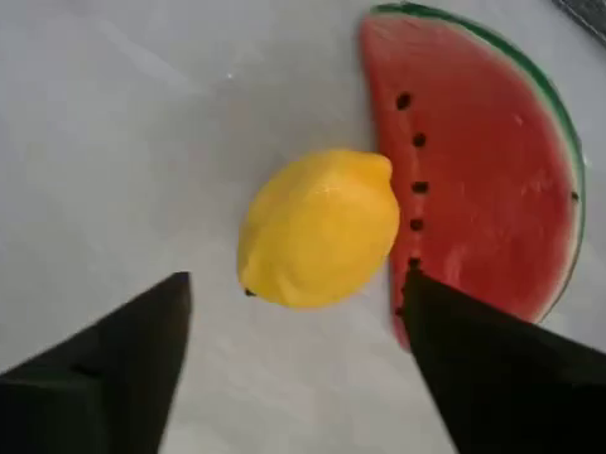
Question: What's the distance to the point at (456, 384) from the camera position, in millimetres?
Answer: Roughly 84 millimetres from the viewpoint.

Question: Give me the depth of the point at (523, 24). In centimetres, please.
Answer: Approximately 14.8 centimetres.

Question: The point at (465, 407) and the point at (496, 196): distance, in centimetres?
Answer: 8.0 centimetres or so.

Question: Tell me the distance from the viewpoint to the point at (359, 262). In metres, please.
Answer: About 0.136 metres from the camera.

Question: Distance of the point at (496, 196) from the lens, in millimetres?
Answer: I'd estimate 140 millimetres.

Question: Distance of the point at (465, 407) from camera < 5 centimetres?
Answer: No

